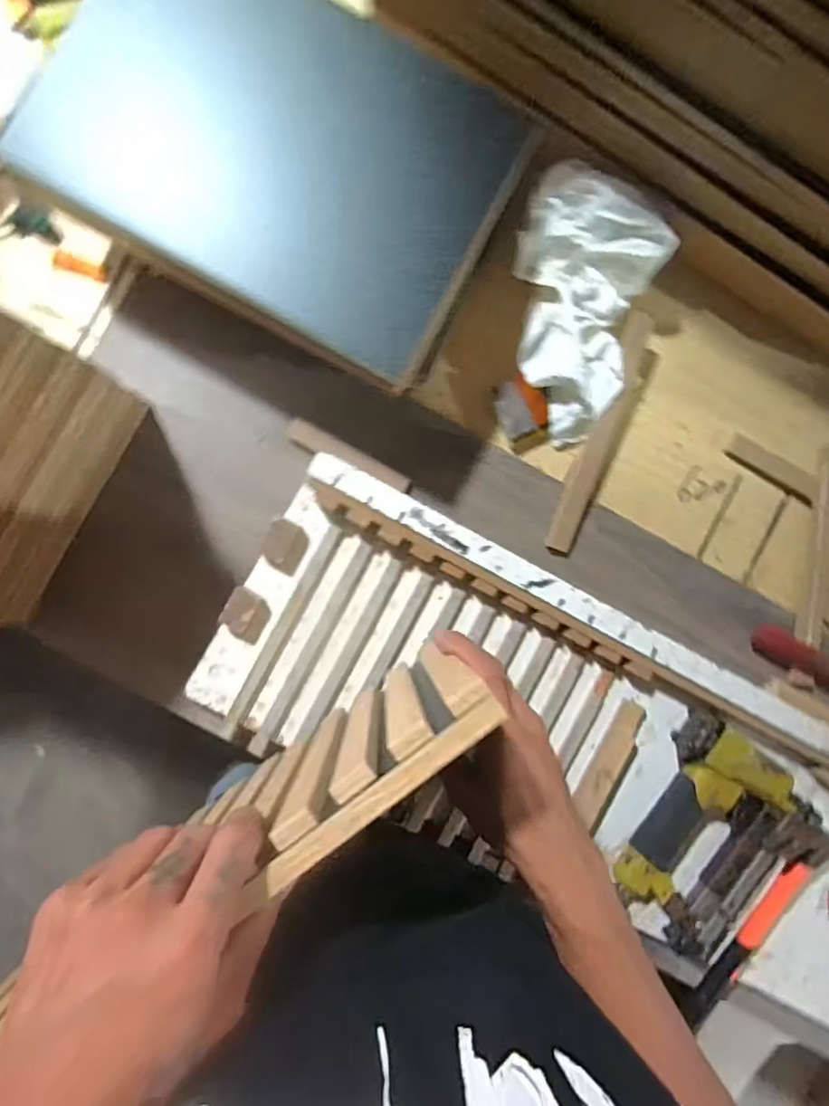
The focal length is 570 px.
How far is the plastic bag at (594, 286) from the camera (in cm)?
52.5
